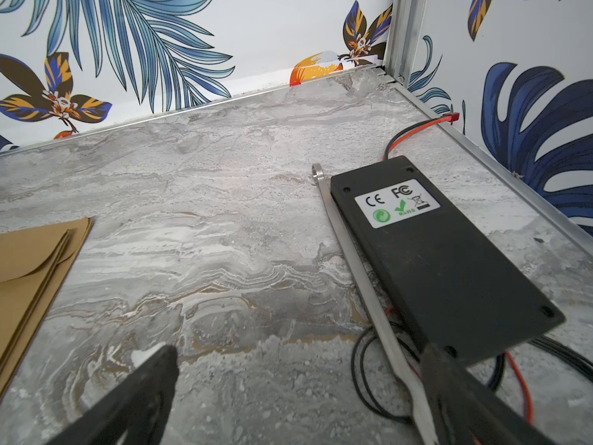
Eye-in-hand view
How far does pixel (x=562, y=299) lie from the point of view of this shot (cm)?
15.6 cm
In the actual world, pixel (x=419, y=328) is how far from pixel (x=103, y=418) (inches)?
5.2 in
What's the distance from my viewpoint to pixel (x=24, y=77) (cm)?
34.2 cm
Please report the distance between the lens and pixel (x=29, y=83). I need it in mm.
348 mm
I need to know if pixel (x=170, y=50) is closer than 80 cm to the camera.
Yes
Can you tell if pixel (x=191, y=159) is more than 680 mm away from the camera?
No
